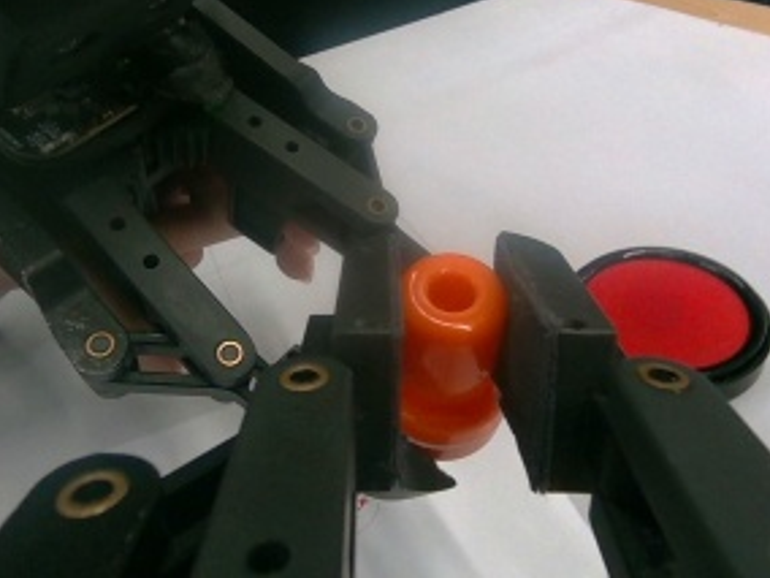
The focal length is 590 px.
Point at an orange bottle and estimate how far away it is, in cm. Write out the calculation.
Location: (454, 289)
Edges: (451, 457), (456, 256)
Span in pixels = √((456 - 451)² + (457 - 256)²) = 201 px
Physical span ≈ 3.3 cm
Depth = focal length × physical span / span in pixels = 590 × 3.3 / 201 = 9.7 cm
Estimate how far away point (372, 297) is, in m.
0.081
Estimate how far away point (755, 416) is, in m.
0.183
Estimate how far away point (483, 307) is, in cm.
8.9
